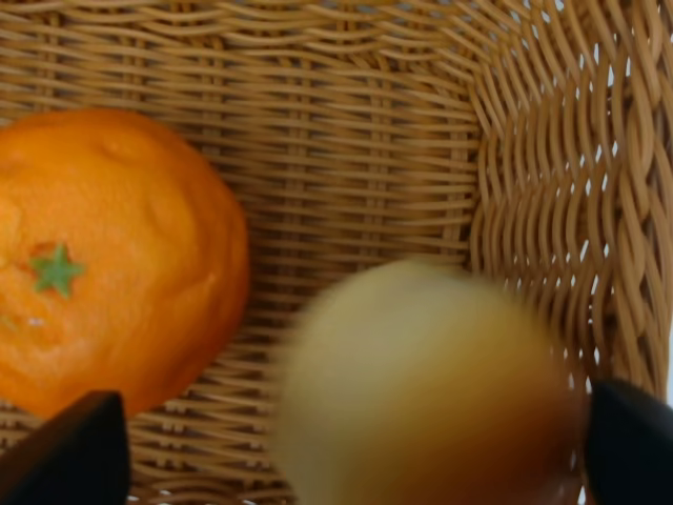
The lateral offset of the tan basket at (x=344, y=158) from the gripper fingertips is 1 millimeter to the left.
From the lens, the tan basket at (x=344, y=158) is about 206 millimeters away.
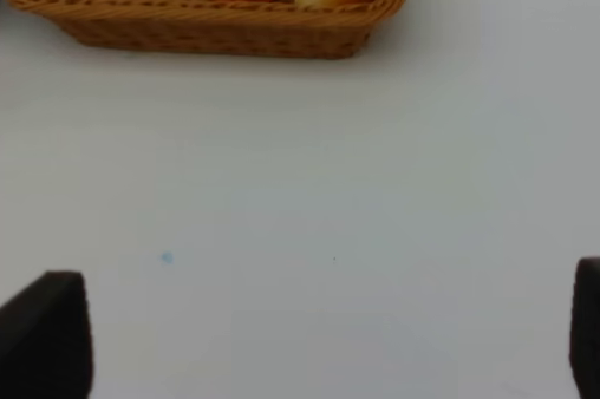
The lateral offset of the tan basket at (x=167, y=14) from the gripper fingertips is 99 millimeters to the left.
From the lens, the tan basket at (x=167, y=14) is about 493 millimeters away.
